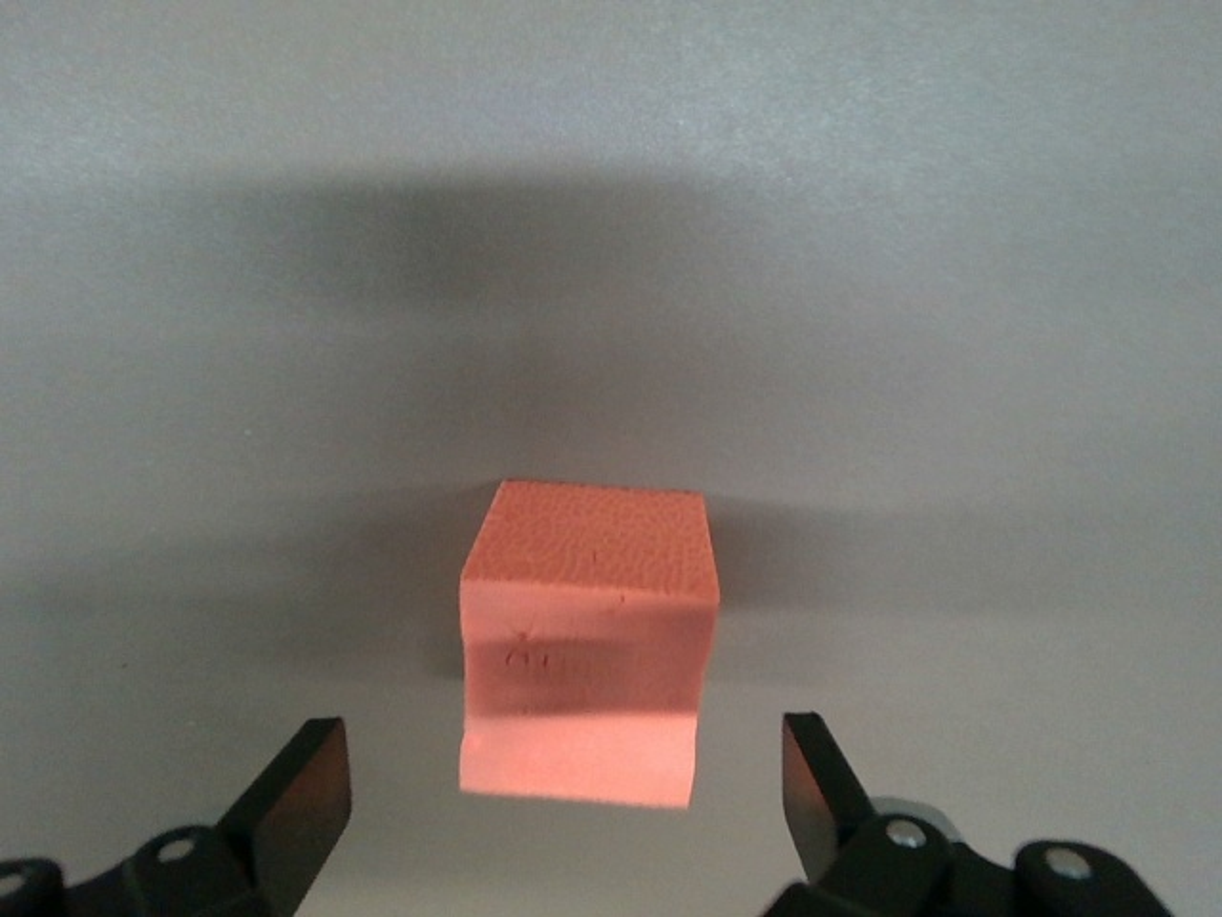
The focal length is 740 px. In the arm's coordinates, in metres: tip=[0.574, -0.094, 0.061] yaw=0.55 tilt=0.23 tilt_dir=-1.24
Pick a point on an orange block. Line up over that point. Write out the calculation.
Orange block: at (587, 593)
Spot straight below the gripper: (572, 691)
Offset right in the picture ~ 0.005 m
Offset up in the picture ~ 0.027 m
Picture right, in the arm's axes = (cos(yaw), sin(yaw)) = (cos(0.55), sin(0.55)) = (0.853, 0.523)
Picture up, in the arm's axes = (-sin(yaw), cos(yaw)) = (-0.523, 0.853)
Move = offset right * picture right + offset up * picture up = 0.005 * (0.853, 0.523) + 0.027 * (-0.523, 0.853) = (-0.010, 0.026) m
New position = tip + move = (0.574, -0.094) + (-0.010, 0.026) = (0.564, -0.068) m
Distance to move = sqrt((-0.010)**2 + 0.026**2) = 0.028 m
Already lined up (within 0.02 m)? 0.028 >= 0.02, so no
